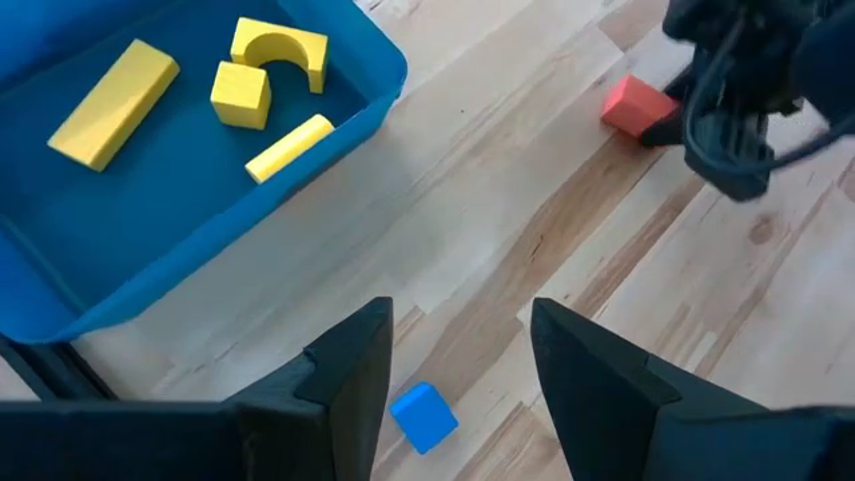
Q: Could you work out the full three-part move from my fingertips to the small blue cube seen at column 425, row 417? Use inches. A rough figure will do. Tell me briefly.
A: Shift 1 inch to the left, 5 inches down and 5 inches forward.
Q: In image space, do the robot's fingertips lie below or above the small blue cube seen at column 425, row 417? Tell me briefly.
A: In the photo, the robot's fingertips are above the small blue cube seen at column 425, row 417.
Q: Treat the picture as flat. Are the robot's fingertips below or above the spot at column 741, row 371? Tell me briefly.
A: In the picture, the robot's fingertips are above the spot at column 741, row 371.
